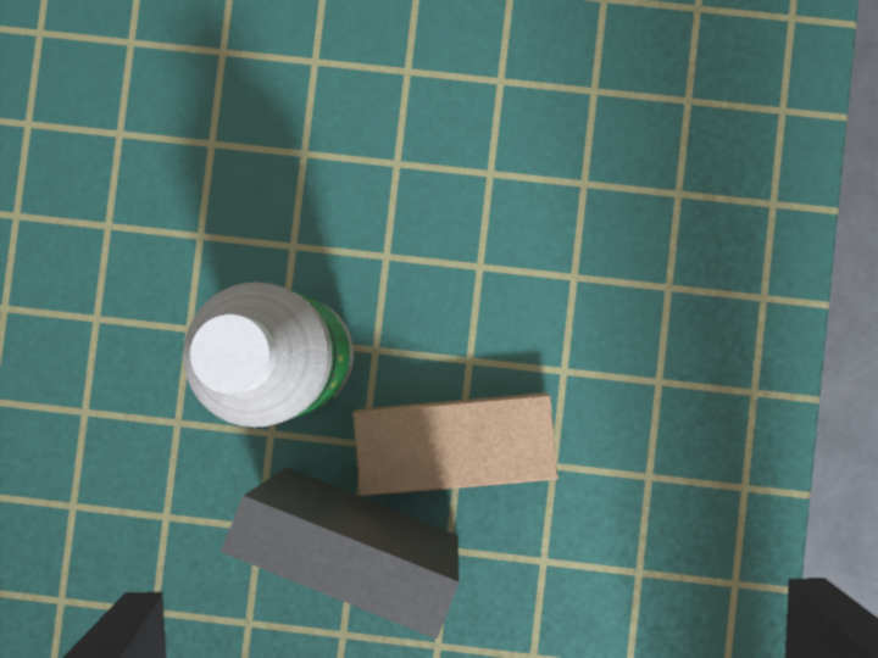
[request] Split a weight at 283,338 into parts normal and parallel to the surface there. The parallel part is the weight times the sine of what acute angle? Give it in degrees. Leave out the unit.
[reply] 56
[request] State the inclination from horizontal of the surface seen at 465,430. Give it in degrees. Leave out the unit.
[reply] 0
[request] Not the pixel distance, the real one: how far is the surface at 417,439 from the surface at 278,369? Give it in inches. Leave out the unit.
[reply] 4.4
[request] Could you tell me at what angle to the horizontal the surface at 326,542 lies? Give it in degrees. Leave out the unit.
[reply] 0
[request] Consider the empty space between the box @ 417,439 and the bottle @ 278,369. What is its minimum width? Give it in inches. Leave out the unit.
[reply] 0.5
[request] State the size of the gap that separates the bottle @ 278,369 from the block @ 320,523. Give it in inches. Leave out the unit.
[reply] 1.2
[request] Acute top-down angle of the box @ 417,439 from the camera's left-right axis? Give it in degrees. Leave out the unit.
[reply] 5
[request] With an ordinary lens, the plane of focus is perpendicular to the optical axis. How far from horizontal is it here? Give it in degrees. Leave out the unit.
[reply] 2
